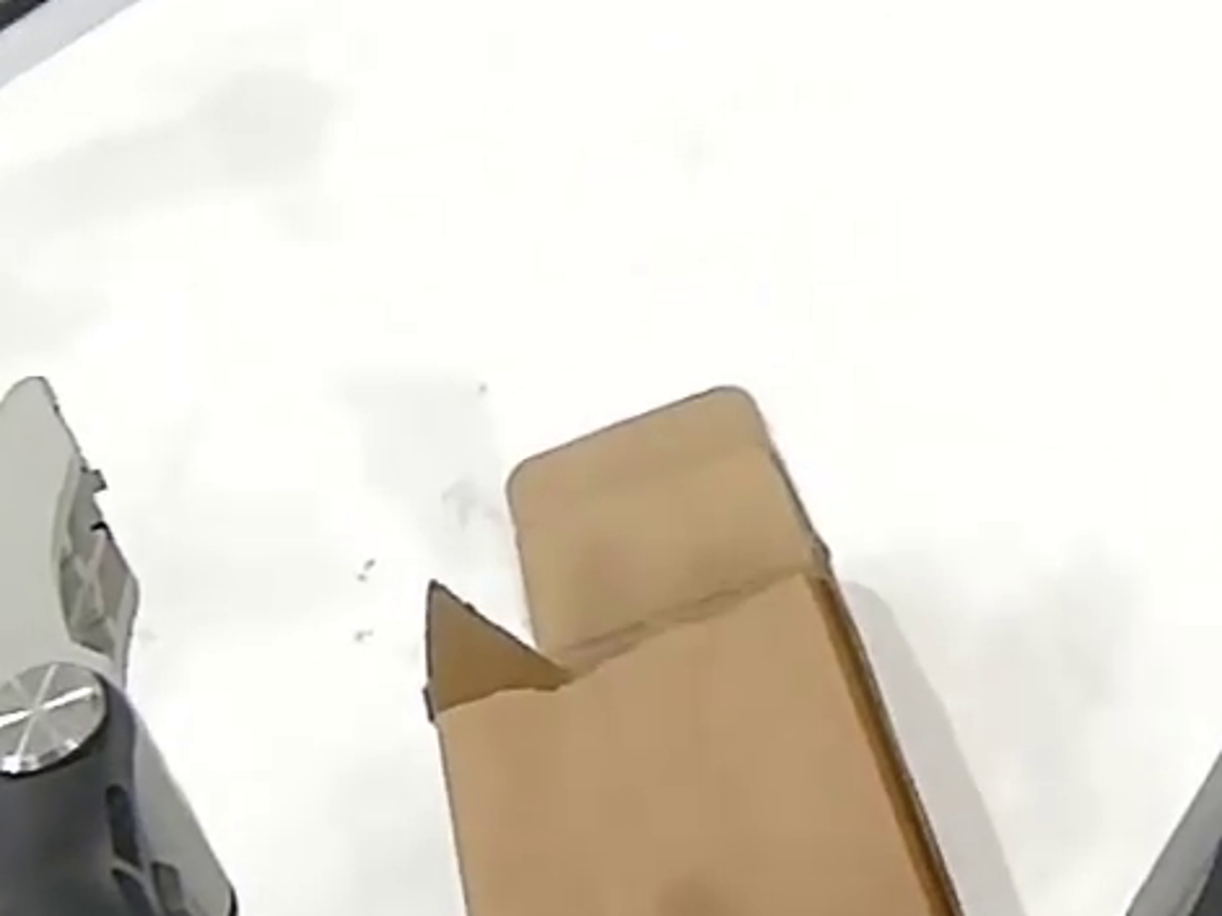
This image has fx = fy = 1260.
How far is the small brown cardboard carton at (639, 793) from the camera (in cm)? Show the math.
True span ≈ 8.2 cm
Opposite edges: (459, 861), (880, 705)
Apparent span = √((880 − 459)² + (861 − 705)²) = 449 px
Depth = focal length × true span ÷ apparent span = 1260 × 8.2 ÷ 449 = 23.0 cm
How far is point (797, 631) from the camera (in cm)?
23.8
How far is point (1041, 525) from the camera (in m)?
0.323
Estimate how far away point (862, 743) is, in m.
0.222
